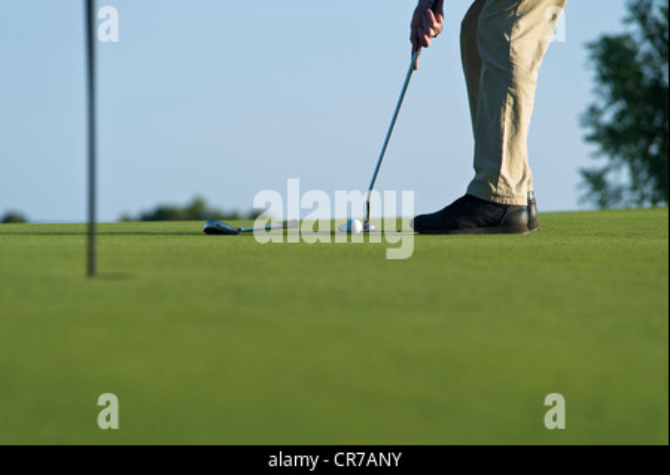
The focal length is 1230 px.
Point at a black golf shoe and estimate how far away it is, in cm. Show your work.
Position in the image: (475, 218)
Endpoints: (413, 221), (527, 216)
Span in pixels = sqrt((527 - 413)^2 + (221 - 216)^2) = 114 px
Real span: about 29.5 cm
Distance = focal length * real span / span in pixels = 1230 * 29.5 / 114 = 318.3 cm
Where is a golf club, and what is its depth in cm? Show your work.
Position in the image: (235, 231)
Endpoints: (203, 230), (298, 224)
Span in pixels = sqrt((298 - 203)^2 + (230 - 224)^2) = 95 px
Real span: about 25.4 cm
Distance = focal length * real span / span in pixels = 1230 * 25.4 / 95 = 328.9 cm
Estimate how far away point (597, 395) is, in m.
1.72
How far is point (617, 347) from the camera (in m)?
1.82
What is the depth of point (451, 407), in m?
1.70
